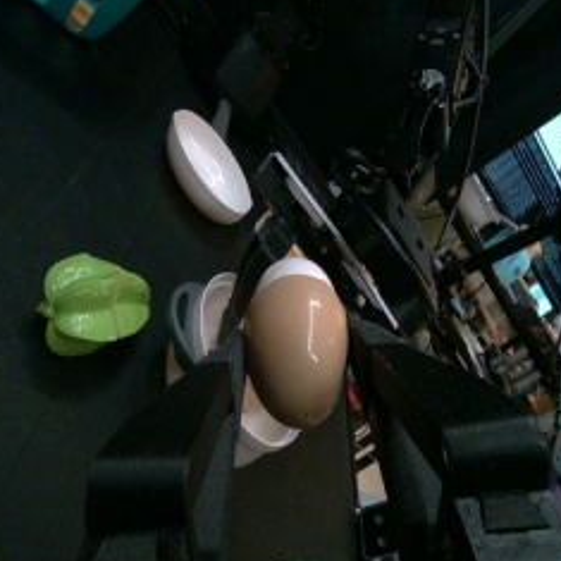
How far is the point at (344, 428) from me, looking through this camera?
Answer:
0.484 m.
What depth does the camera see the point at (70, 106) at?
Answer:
0.340 m.
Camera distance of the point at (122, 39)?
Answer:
0.454 m.
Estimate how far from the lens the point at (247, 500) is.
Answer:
0.311 m.
